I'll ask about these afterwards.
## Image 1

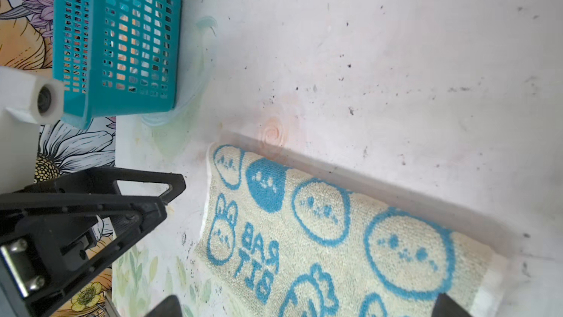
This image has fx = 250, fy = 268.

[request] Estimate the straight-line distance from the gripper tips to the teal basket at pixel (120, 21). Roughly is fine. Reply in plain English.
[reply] Estimated at 35 centimeters.
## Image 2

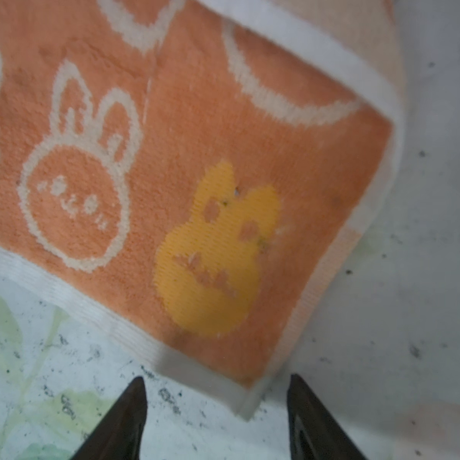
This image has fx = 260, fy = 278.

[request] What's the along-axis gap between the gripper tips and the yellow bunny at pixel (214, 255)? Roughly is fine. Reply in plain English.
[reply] About 2 centimeters, forward only.
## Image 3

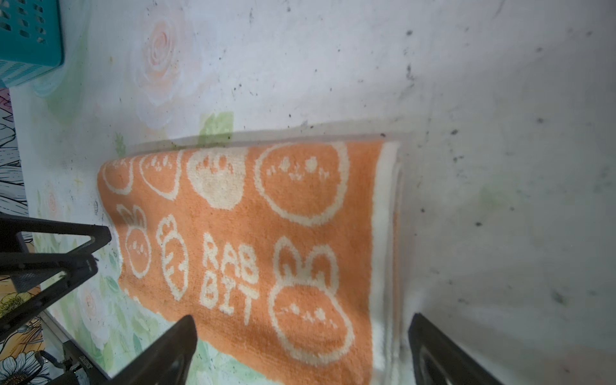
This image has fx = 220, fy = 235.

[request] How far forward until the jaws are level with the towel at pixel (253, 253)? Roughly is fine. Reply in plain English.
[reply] Approximately 4 centimeters.
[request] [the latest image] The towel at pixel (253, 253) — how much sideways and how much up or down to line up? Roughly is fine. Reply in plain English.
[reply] You'd go 3 centimeters to the left and 1 centimeter up.
